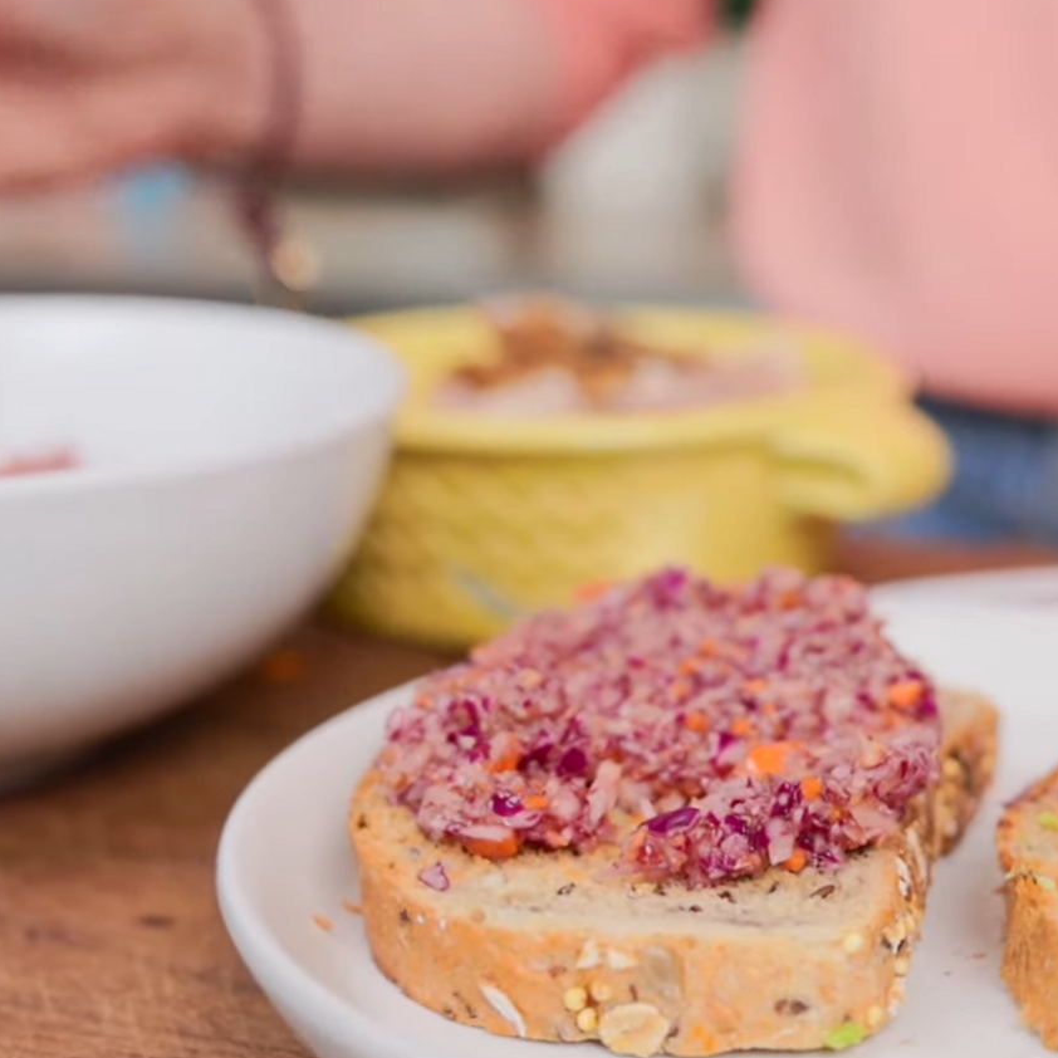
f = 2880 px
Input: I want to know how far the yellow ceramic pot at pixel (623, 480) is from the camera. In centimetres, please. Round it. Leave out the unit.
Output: 59
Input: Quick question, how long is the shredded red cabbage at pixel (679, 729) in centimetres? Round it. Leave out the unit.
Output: 9
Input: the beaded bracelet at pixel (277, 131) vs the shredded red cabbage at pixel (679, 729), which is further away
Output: beaded bracelet
